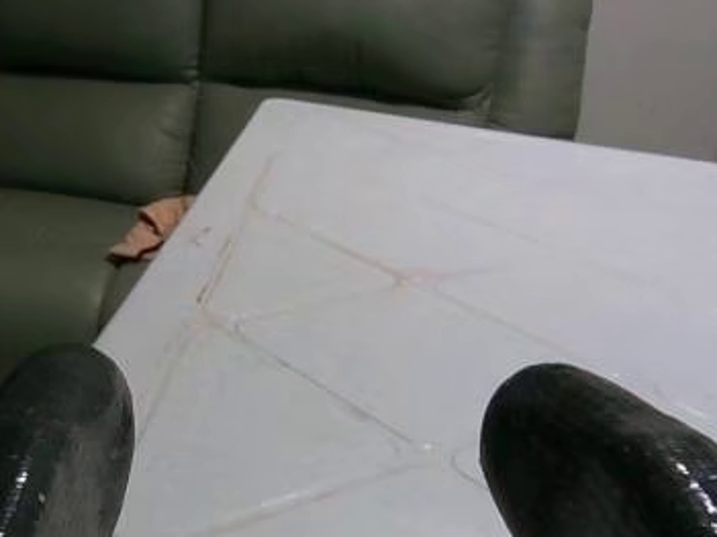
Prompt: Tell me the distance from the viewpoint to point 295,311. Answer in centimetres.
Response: The depth is 38.2 centimetres.

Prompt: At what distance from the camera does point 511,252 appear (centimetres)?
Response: About 50.9 centimetres from the camera.

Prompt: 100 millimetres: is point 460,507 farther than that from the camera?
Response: yes

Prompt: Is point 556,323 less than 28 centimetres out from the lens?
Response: no

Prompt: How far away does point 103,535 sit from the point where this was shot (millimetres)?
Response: Around 89 millimetres.

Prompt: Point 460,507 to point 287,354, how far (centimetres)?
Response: 10.6 centimetres or so.

